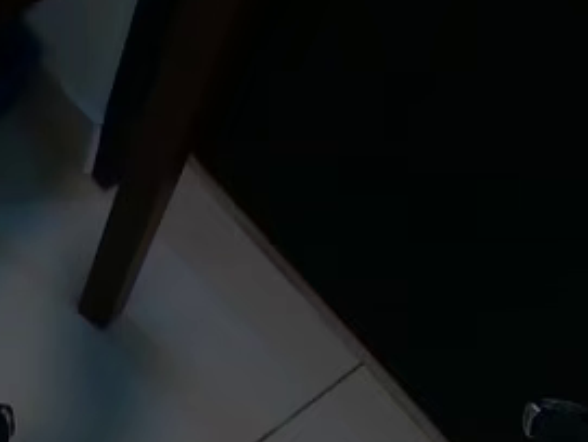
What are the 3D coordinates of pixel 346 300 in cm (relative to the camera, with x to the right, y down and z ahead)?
(5.3, 8.5, 94.3)

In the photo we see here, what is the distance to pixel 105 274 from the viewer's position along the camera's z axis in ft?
2.82

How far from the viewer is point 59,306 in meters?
0.97

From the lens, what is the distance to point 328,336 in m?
1.06

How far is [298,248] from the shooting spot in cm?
95.9

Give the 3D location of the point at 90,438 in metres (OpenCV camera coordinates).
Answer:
(-0.212, 0.226, 0.882)

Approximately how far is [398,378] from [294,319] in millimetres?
171

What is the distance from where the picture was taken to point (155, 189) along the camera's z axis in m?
0.76

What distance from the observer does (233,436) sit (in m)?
0.95

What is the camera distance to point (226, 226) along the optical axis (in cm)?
110.2

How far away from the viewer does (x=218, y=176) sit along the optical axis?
1.00 metres

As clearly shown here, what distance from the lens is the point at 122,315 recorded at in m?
0.98

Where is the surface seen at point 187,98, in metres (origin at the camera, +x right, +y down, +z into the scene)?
(-0.083, -0.093, 0.683)
